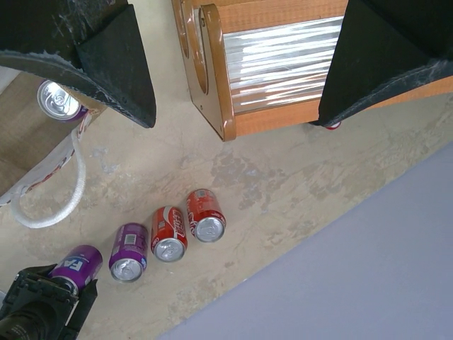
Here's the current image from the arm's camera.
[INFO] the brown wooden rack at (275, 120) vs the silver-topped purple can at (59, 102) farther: The silver-topped purple can
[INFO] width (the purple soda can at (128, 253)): 0.062 metres
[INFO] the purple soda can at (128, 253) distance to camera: 0.474 metres
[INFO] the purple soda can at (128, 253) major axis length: 0.114 metres
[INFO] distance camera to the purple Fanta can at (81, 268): 0.451 metres
